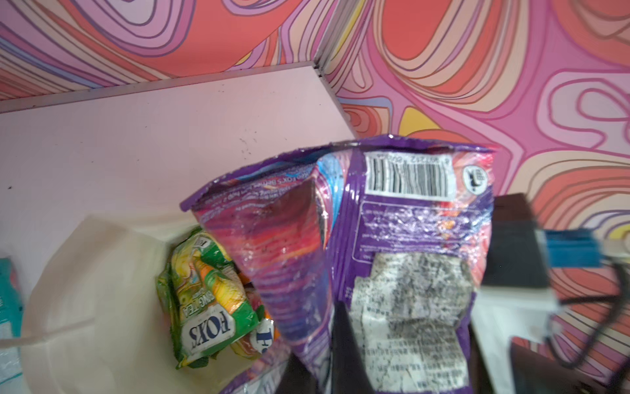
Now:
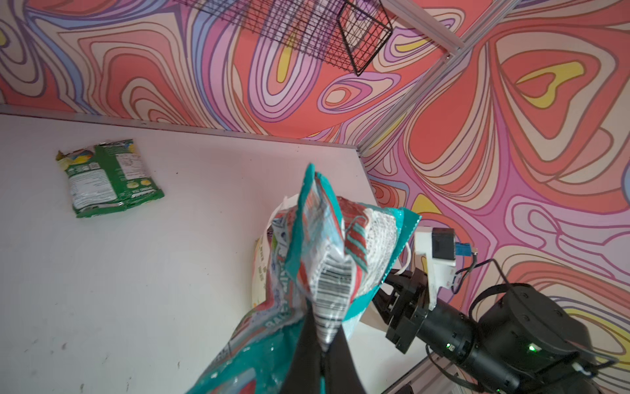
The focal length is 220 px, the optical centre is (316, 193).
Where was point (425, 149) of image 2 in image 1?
[406, 38]
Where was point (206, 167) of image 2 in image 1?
[67, 162]
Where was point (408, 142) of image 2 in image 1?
[380, 32]
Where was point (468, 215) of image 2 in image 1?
[479, 122]
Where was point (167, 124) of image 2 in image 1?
out of view
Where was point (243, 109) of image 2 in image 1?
[100, 46]
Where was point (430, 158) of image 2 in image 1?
[414, 49]
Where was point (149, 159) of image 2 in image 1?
out of view
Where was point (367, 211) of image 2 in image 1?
moved
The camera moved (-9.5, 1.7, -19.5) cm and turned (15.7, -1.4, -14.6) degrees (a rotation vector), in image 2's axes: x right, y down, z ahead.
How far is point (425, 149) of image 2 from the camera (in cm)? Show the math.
In image 1: (406, 38)
Lens distortion: small, but non-square pixels can throw off triangulation
Estimated depth: about 74.7 cm
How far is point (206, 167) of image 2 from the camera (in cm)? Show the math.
In image 1: (67, 162)
Lens distortion: small
Without the rotation = (67, 162) rotated by (-15.7, 1.4, 14.6) degrees = (95, 164)
Disparity in x = 95 - 206 = -111 px
Pixels from centre = 95 - 316 = -221 px
Depth = (focal length * move right - pixels from centre * move ahead) / disparity = (220 * (-9.5) - (-221) * (-19.5)) / (-111) = (-2090 - 4309.5) / (-111) = -6399.5 / (-111) = 57.7 cm
